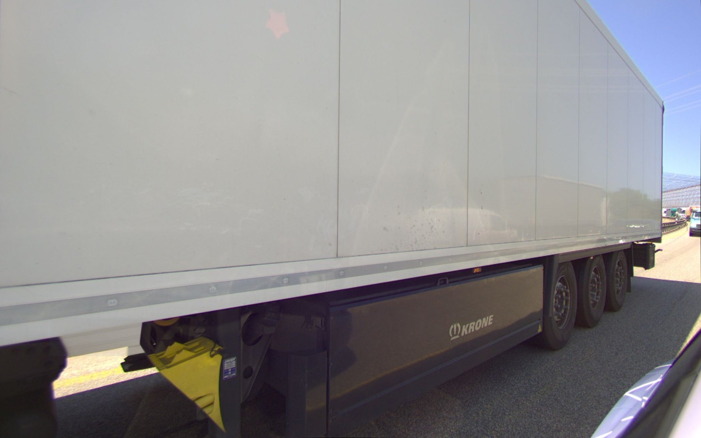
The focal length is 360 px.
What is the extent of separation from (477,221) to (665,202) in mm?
7843

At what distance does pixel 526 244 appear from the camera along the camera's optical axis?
3088mm

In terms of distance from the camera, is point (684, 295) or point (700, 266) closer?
point (684, 295)

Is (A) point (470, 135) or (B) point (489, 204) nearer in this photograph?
(A) point (470, 135)

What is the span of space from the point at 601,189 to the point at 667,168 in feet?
16.5

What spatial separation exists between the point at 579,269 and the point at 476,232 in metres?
3.04

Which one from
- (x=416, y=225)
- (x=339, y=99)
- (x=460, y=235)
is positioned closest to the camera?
(x=339, y=99)

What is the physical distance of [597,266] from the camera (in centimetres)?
482

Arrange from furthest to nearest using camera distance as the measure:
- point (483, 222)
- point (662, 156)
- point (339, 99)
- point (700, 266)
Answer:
point (700, 266) > point (662, 156) > point (483, 222) > point (339, 99)

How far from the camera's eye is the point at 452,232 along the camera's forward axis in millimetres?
2454

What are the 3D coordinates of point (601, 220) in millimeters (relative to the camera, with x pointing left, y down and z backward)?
(-3301, 70, -4689)

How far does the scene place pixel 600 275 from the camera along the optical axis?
512 centimetres

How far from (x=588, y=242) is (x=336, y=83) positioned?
14.3 feet

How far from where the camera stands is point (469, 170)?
261 cm

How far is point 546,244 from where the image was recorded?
3.51 meters

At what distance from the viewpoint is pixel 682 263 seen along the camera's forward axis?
11518mm

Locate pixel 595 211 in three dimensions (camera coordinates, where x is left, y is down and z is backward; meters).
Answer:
(-3.14, -0.03, -4.55)

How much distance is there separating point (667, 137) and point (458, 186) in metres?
8.36

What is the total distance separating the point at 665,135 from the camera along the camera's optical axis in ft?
25.1

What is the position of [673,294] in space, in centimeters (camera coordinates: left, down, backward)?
(-627, 147, -693)

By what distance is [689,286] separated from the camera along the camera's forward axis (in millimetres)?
7761

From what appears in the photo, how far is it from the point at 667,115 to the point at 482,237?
821 cm

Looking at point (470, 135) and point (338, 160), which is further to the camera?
point (470, 135)
